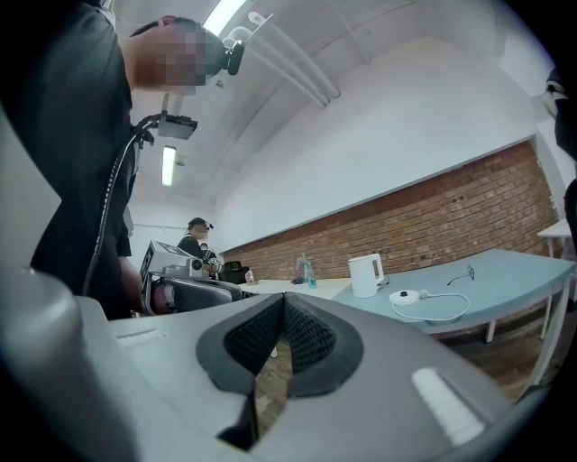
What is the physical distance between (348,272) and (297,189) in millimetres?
1118

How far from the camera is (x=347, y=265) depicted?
1.270 meters

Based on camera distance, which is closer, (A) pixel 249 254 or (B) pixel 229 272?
(B) pixel 229 272

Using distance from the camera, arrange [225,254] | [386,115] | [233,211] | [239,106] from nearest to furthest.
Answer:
1. [386,115]
2. [239,106]
3. [233,211]
4. [225,254]

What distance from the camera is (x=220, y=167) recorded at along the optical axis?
2.713m

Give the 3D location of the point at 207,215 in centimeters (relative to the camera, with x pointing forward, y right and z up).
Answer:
(371.6, -230.9, 30.4)

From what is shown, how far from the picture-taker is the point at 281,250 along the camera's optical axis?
1.970 m

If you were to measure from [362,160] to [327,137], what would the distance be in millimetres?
541

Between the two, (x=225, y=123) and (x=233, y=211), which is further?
(x=233, y=211)

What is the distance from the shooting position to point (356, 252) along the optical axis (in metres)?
1.224

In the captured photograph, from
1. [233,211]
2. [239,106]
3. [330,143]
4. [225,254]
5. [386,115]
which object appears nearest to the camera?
[386,115]

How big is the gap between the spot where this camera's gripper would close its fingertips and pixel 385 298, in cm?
77.7

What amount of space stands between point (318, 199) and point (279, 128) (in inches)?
61.40

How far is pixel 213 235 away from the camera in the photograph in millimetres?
3696

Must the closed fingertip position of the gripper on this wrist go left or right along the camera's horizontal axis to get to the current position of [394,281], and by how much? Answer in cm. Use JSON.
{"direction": "right", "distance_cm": 76.2}

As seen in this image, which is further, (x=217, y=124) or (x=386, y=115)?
(x=217, y=124)

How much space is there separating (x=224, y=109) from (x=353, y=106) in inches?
68.54

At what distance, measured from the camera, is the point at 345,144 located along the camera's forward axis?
1.223 meters

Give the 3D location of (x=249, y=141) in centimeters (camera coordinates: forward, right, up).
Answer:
(221.3, -66.5, 153.4)

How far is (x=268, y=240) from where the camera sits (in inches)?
87.18

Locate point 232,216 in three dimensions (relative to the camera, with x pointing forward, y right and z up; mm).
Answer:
(2998, -1228, 215)

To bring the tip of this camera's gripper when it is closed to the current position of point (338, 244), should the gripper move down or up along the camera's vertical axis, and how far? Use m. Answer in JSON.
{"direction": "down", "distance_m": 0.142}

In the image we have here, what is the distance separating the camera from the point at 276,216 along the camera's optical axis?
1902mm

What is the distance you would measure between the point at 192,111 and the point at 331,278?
2921 millimetres

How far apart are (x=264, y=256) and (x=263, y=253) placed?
64 millimetres

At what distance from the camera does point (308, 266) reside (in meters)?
1.420

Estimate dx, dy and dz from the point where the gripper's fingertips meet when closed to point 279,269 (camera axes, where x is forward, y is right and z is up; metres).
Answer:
(1.866, -0.095, -0.600)
